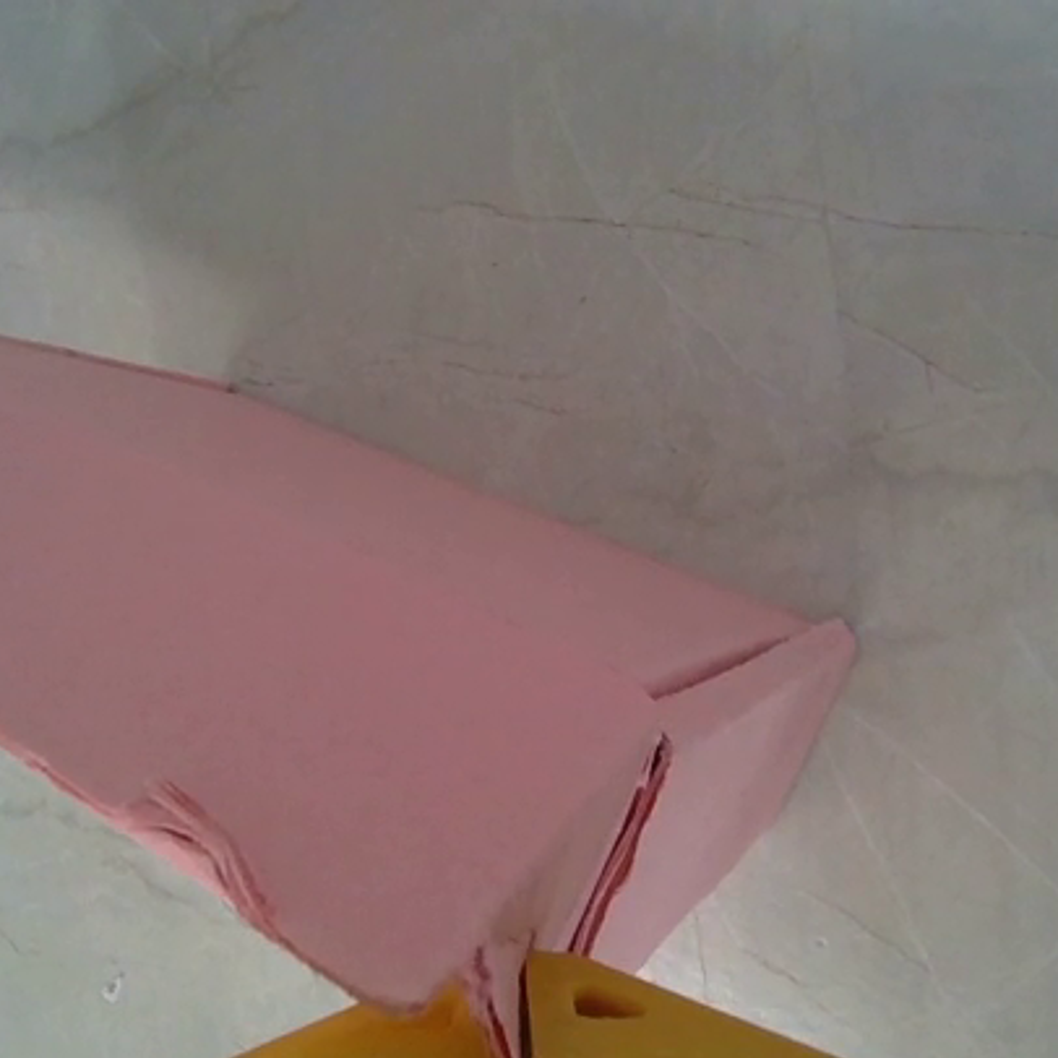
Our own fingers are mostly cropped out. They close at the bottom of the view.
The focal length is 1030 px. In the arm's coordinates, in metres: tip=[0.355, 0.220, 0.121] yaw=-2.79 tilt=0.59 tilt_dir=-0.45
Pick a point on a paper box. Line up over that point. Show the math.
Paper box: at (454, 736)
Spot straight below the gripper: (633, 907)
Error right in the picture ≈ -0.002 m
Error up in the picture ≈ 0.026 m
Picture right, in the arm's axes = (cos(yaw), sin(yaw)) = (cos(-2.79), sin(-2.79)) = (-0.939, -0.344)
Picture up, in the arm's axes = (-sin(yaw), cos(yaw)) = (0.344, -0.939)
Move = error right × picture right + error up × picture up = -0.002 × (-0.939, -0.344) + 0.026 × (0.344, -0.939) = (0.011, -0.024) m
New position = tip + move = (0.355, 0.220) + (0.011, -0.024) = (0.366, 0.196) m
Length of the move = √(0.011² + (-0.024)²) = 0.026 m
Lined up already (within 0.02 m)? 0.026 ≥ 0.02, so no
